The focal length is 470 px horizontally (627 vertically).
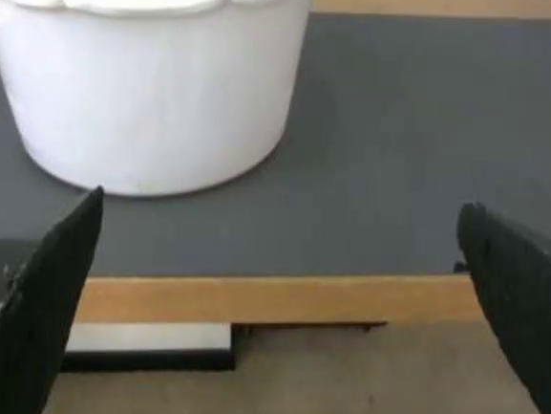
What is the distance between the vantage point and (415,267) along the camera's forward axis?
0.254m

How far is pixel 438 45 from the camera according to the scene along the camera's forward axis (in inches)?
20.10

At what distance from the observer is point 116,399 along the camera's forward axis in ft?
3.673

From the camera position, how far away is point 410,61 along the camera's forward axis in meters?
0.472

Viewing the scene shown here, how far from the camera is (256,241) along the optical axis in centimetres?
25.9

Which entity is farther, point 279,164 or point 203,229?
point 279,164

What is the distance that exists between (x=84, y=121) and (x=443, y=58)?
0.368 metres

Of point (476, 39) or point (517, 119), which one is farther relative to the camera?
point (476, 39)

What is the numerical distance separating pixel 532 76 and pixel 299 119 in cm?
25.1

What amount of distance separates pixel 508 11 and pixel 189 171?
53.6 cm

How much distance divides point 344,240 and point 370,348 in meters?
1.082

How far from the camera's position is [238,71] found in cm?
25.1

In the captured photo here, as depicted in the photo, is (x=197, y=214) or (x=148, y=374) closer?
(x=197, y=214)

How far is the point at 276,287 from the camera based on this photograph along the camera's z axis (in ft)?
0.798

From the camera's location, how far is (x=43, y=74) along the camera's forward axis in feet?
0.778

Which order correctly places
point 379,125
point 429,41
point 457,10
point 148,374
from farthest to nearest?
1. point 148,374
2. point 457,10
3. point 429,41
4. point 379,125

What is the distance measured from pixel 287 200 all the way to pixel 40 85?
0.149 metres

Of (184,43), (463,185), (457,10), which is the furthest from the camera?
(457,10)

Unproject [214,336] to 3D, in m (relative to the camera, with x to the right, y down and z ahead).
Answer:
(-0.162, 0.256, 1.214)

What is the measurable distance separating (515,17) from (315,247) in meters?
0.486

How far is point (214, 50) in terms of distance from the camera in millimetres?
235

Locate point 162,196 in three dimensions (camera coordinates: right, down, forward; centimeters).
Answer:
(-6.9, -0.5, 27.9)

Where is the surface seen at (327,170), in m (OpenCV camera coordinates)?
(0.034, -0.018, 0.315)
